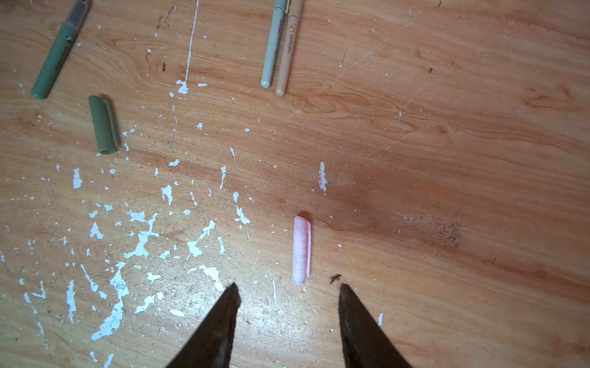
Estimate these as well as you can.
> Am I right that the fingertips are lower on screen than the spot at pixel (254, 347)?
No.
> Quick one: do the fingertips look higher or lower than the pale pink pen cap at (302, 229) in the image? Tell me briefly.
The fingertips are lower in the image.
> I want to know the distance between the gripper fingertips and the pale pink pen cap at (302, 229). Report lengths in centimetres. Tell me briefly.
About 10.6 centimeters straight-line.
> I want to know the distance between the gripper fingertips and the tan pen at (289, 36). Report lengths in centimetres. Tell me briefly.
About 22.8 centimeters straight-line.
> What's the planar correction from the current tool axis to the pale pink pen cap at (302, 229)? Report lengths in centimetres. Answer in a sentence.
It's 1.5 centimeters right and 4.3 centimeters down in the gripper's frame.
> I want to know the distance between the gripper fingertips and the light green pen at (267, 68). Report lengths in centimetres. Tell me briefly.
About 20.2 centimeters straight-line.
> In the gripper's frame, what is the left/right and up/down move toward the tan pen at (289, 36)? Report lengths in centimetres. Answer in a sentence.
Aligning the claw with the tan pen at (289, 36) in gripper coordinates takes 0.5 centimeters right and 11.5 centimeters up.
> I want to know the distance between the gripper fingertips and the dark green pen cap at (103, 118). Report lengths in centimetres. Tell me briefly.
About 24.7 centimeters straight-line.
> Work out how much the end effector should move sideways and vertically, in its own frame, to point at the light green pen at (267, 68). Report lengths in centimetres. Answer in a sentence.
To center the light green pen at (267, 68) on the tool axis, the gripper moves 1.9 centimeters left and 8.7 centimeters up.
